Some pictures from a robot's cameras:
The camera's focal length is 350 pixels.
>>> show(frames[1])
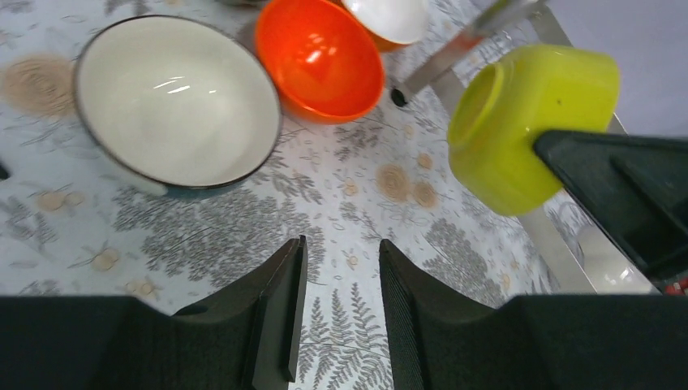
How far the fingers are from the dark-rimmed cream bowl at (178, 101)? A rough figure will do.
8 in.
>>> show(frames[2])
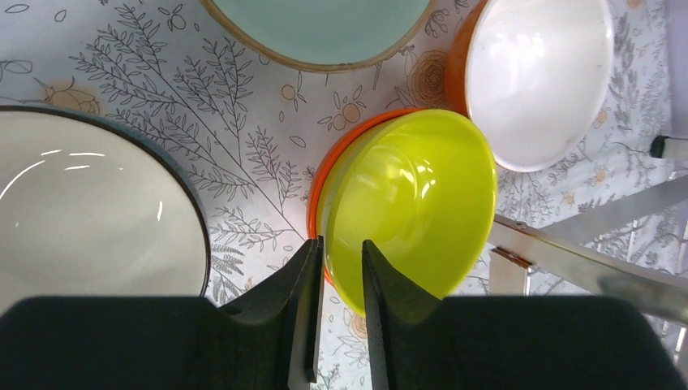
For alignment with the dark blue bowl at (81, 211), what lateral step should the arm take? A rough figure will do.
Left: 5 in.
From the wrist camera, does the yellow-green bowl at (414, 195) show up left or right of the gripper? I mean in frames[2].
Right.
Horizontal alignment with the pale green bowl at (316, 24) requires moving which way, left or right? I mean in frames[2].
Left.
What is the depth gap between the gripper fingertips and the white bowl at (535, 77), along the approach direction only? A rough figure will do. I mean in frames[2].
5 in.
